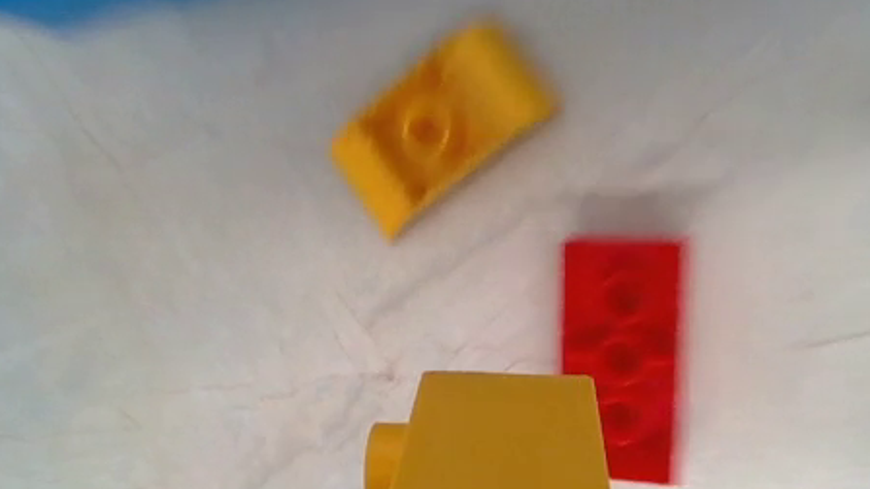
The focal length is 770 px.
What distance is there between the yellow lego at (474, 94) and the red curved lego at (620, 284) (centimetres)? around 6.4 cm
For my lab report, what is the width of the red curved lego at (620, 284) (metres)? around 0.031 m
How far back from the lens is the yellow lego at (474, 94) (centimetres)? around 20.4 cm
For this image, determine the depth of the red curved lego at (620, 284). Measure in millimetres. around 199 mm
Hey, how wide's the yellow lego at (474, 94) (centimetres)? around 3.2 cm
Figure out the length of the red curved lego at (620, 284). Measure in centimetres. around 6.3 cm
